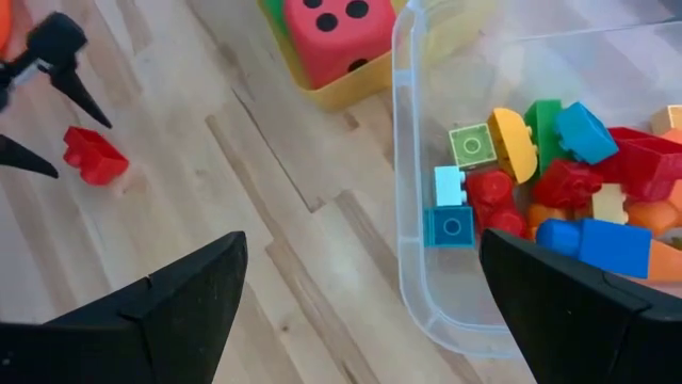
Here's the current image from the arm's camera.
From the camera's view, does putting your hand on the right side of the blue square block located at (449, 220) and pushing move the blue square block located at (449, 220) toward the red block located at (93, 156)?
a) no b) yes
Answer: b)
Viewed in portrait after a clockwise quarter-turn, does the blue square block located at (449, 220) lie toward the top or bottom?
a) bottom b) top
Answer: a)
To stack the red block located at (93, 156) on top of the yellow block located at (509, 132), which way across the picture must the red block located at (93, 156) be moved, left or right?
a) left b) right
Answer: b)
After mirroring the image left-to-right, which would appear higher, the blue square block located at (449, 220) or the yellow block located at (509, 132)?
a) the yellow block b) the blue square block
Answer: a)
